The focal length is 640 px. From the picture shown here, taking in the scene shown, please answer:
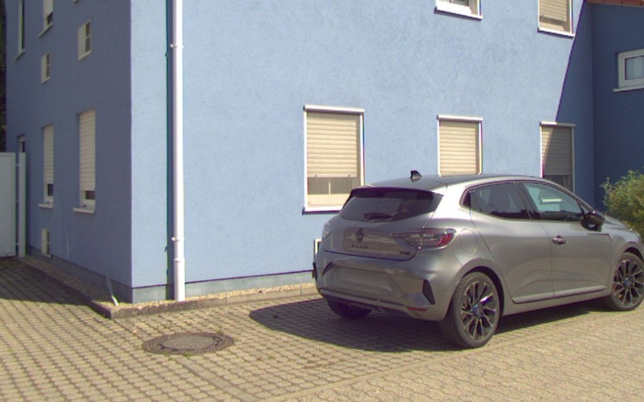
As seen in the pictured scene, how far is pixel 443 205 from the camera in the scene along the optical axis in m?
5.48

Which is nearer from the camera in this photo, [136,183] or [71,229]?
[136,183]

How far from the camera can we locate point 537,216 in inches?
241

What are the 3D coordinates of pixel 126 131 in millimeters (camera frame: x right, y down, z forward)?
(-2139, -734, 6852)

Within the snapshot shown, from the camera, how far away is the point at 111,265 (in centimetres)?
738

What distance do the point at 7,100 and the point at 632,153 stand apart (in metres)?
12.3

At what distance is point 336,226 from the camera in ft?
19.7

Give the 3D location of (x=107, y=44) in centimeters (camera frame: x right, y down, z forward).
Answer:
(-253, -178, 733)

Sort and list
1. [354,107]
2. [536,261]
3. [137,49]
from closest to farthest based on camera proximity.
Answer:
[536,261] → [137,49] → [354,107]

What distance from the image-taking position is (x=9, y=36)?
13.0 meters

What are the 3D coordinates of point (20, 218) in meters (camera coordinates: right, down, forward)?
(-5.40, 0.30, 11.18)

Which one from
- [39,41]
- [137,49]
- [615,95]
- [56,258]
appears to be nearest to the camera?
[137,49]

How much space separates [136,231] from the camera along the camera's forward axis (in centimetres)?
674

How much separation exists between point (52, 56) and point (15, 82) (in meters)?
3.36

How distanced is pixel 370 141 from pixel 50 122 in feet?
17.0

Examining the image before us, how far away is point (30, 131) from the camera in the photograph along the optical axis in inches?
441

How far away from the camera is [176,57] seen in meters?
6.88

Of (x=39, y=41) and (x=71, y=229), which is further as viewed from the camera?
(x=39, y=41)

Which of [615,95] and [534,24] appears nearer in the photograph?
[534,24]

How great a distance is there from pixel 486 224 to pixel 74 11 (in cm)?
628

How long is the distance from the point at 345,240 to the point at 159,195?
2.26 m

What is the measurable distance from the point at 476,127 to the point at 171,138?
16.3ft

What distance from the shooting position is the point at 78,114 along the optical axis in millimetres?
8575
